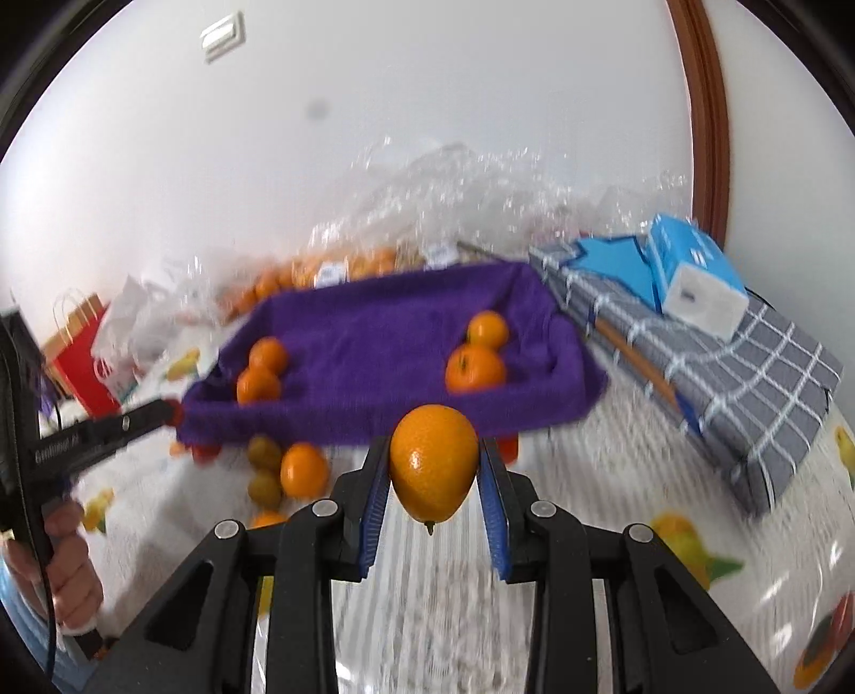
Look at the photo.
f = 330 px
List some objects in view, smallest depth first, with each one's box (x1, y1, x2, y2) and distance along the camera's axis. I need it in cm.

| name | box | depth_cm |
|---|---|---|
| blue tissue pack | [644, 215, 749, 341] | 21.3 |
| purple cloth-lined box | [178, 263, 607, 445] | 30.8 |
| clear plastic bag | [221, 138, 689, 318] | 44.8 |

